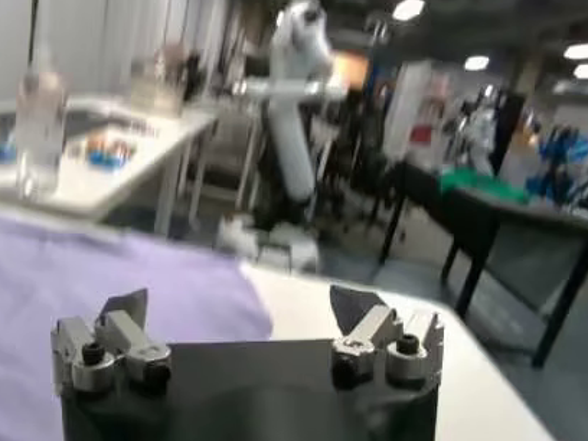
1. Depth to pixel (580, 329), please. Use metres.
About 2.35 metres
2. Distance from camera to pixel (402, 221): does it exceed 7 metres? Reply YES or NO.
NO
3. Pixel (410, 226) — depth (metres)?
About 2.99 metres
4. Find the real distance, not the image one, between pixel (484, 410) and pixel (450, 392). Use metres.
About 0.03 metres
5. Is pixel (532, 327) nearer to the point the photo was taken from than pixel (484, 410)? Reply YES or NO.
NO
6. Please tell me the depth of pixel (450, 392) as seen from the camera. Use metres.
About 0.40 metres
7. Measure pixel (410, 226) to pixel (532, 327), straight line. Use metres.
About 0.94 metres
8. How far is pixel (450, 422) from me, looking through this camera (metres)?
About 0.37 metres
